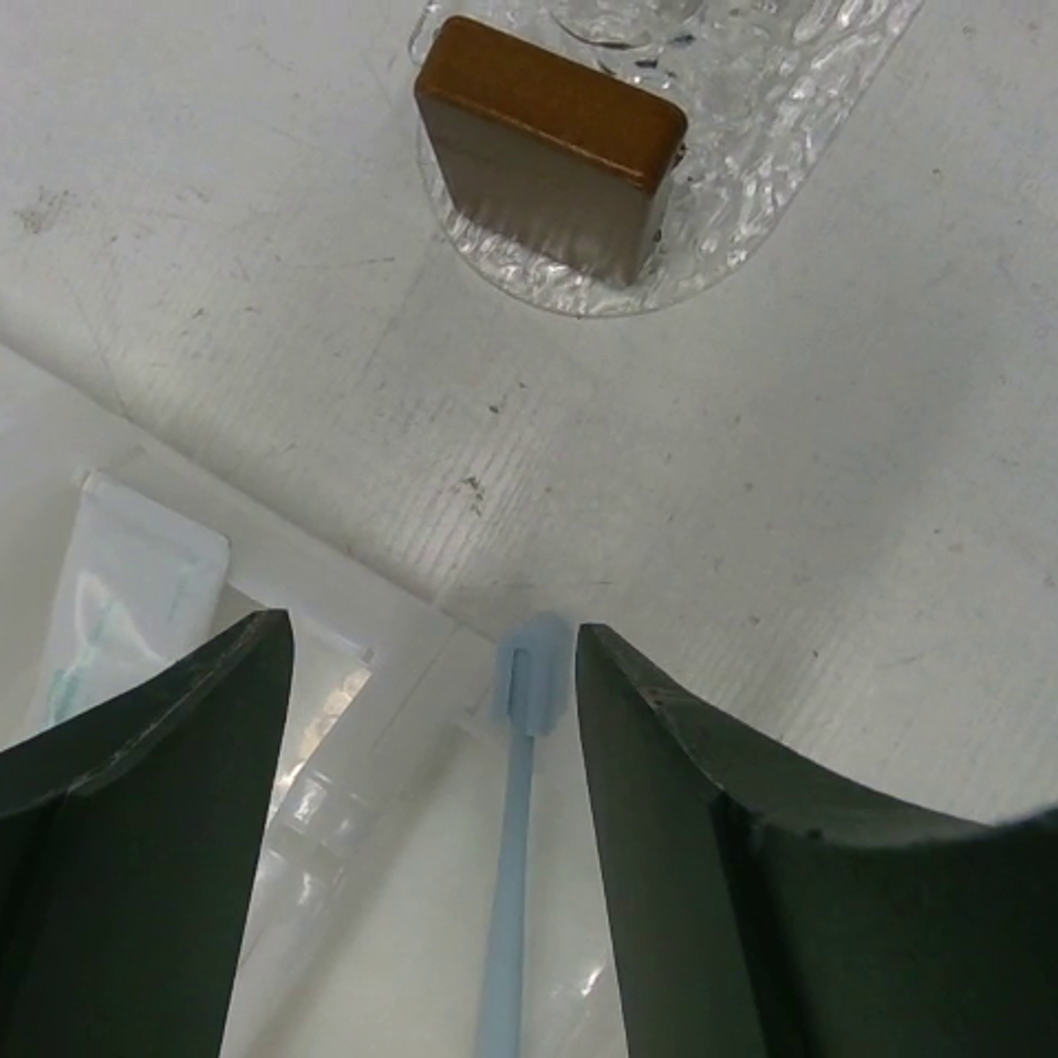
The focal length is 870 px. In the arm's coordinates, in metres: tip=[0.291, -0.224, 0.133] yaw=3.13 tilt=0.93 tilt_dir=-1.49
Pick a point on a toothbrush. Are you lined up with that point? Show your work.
Toothbrush: pixel (530, 699)
Going straight down, the gripper lands at: (496, 609)
Offset right in the image ≈ 0.013 m
Offset up in the image ≈ -0.021 m
Image right, in the arm's axes = (cos(yaw), sin(yaw)) = (cos(3.13), sin(3.13)) = (-1.000, 0.012)
Image up, in the arm's axes = (-sin(yaw), cos(yaw)) = (-0.012, -1.000)
Move = offset right × image right + offset up × image up = 0.013 × (-1.000, 0.012) + (-0.021) × (-0.012, -1.000) = (-0.013, 0.021) m
Goal = tip + move = (0.291, -0.224) + (-0.013, 0.021) = (0.278, -0.203) m
Distance to move = √((-0.013)² + 0.021²) = 0.025 m
Lined up (within 0.02 m)? 0.025 ≥ 0.02, so no
